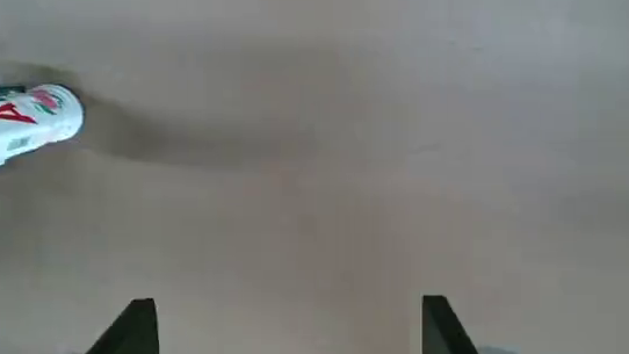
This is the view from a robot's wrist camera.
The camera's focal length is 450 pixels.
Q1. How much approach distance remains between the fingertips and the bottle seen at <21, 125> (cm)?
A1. That'd be 26.9 centimeters.

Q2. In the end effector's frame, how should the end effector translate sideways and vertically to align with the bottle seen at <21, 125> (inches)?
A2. You'd move 10.7 inches to the left and 1.5 inches up.

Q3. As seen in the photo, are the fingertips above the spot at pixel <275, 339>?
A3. Yes.

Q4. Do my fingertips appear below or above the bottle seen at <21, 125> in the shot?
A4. In the shot, the fingertips are below the bottle seen at <21, 125>.

